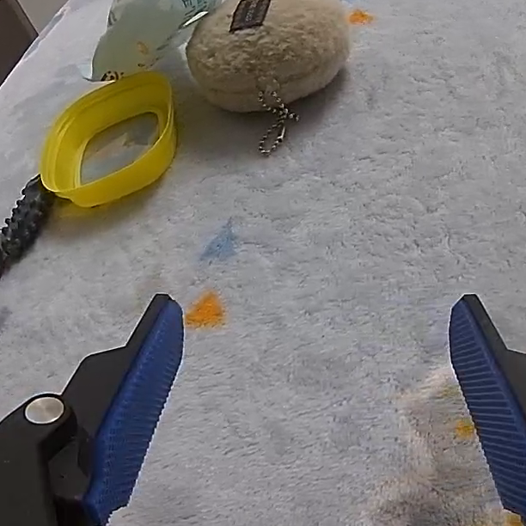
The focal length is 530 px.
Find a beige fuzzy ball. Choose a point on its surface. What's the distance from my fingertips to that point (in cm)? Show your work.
Where the fingertips would meet: at (320, 332), depth ≈ 12.9 cm
Beige fuzzy ball: at (286, 39), depth ≈ 21.1 cm
Forward = object depth - fingertip depth = 21.1 - 12.9 = 8.2 cm
Right of the fingertips ≈ -1.3 cm
Down from the fingertips ≈ -9.7 cm
Distance = √(forward² + right² + down²) = √(8.2² + (-1.3)² + (-9.7)²) = 12.8 cm
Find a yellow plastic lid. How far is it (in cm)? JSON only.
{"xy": [143, 94], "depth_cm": 26.1}
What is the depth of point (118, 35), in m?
0.234
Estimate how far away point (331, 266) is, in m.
0.180
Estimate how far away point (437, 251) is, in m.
0.172
